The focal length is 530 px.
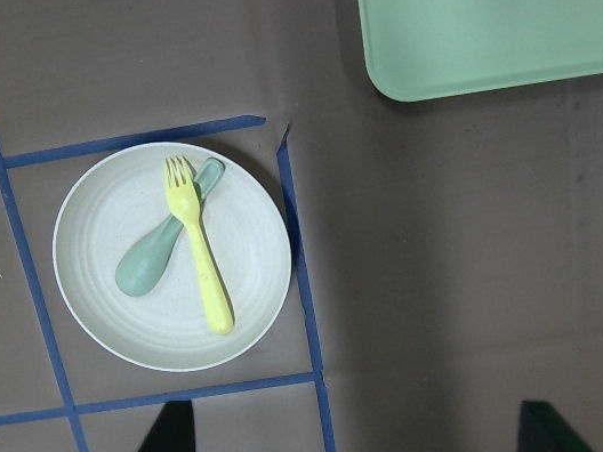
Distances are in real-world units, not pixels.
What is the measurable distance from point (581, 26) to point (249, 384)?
422mm

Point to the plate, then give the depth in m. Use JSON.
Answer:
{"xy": [98, 225], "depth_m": 0.468}

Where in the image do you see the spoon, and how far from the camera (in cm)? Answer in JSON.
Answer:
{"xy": [144, 267], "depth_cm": 46.5}

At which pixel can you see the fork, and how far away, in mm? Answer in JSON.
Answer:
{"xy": [203, 257], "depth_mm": 461}

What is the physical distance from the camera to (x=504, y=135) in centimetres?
44.9

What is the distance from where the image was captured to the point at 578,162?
453 mm

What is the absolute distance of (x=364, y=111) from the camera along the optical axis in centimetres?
44.7

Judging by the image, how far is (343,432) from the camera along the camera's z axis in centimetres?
51.6

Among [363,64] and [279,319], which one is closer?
[363,64]

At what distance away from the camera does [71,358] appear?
504 millimetres

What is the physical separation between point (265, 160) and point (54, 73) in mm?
186

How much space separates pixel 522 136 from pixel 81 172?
0.377m

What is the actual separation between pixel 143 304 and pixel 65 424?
153 mm

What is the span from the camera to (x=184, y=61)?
0.441m

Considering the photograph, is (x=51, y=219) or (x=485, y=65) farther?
(x=51, y=219)

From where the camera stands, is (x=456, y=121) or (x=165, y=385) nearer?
(x=456, y=121)

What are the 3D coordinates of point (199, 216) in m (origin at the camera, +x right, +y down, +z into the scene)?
(-0.087, -0.008, 0.456)

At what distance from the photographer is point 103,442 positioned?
523 millimetres

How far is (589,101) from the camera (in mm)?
441

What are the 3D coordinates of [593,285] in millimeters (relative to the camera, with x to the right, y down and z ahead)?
(264, 54, 478)
